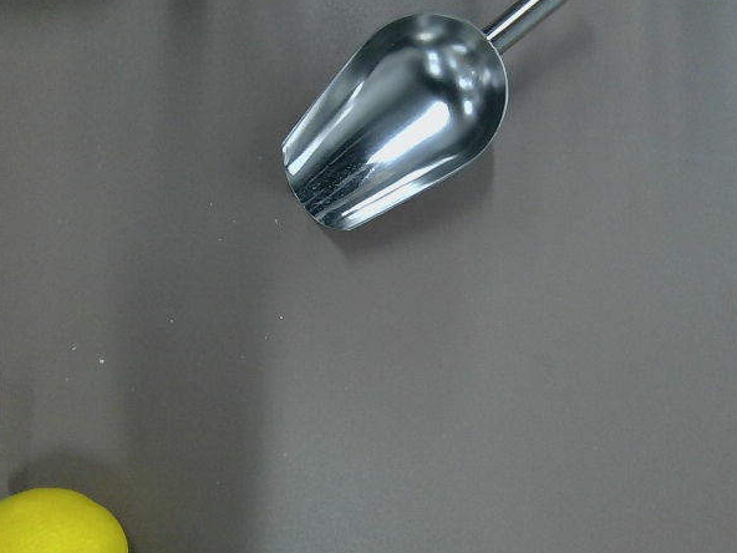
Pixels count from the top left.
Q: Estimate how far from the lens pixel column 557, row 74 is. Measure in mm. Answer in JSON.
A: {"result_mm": 384}
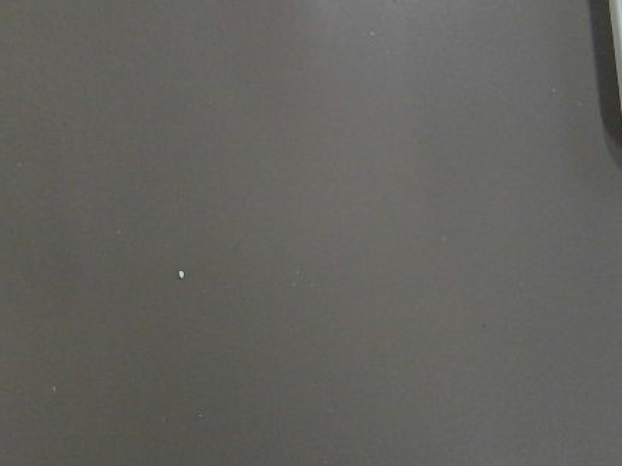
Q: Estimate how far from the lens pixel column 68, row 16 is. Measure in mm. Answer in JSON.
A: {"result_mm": 310}
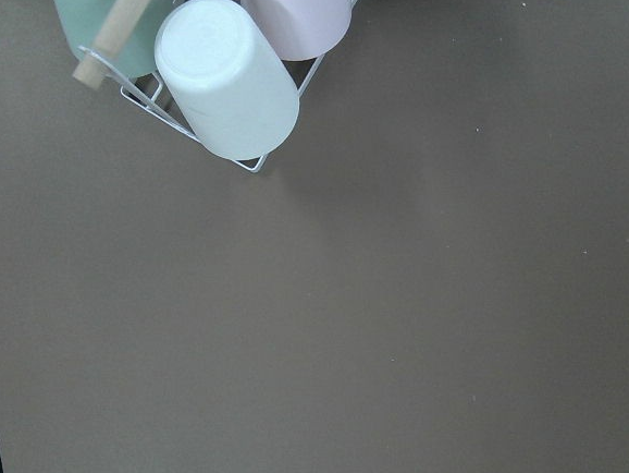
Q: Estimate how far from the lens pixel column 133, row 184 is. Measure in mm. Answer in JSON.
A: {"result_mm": 430}
